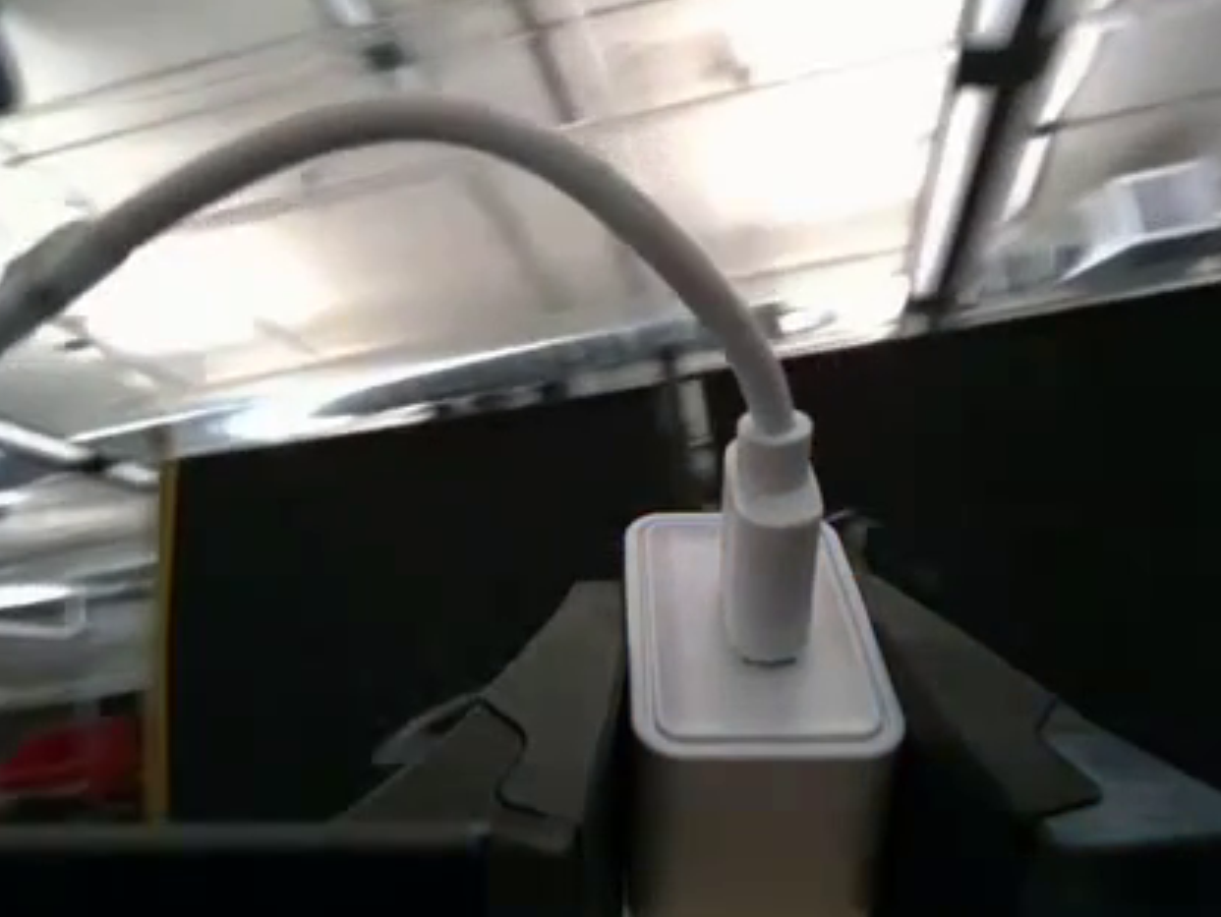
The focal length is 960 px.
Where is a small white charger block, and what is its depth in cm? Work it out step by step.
Pixel: (765, 738)
Edge pixels: (638, 744), (898, 744)
Apparent size = 898 − 638 = 260 px
True size ≈ 2.1 cm
Depth = focal length × true size ÷ apparent size = 960 × 2.1 ÷ 260 = 7.8 cm
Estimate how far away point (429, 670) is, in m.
1.275
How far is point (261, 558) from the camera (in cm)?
136.9
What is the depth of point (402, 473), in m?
1.380
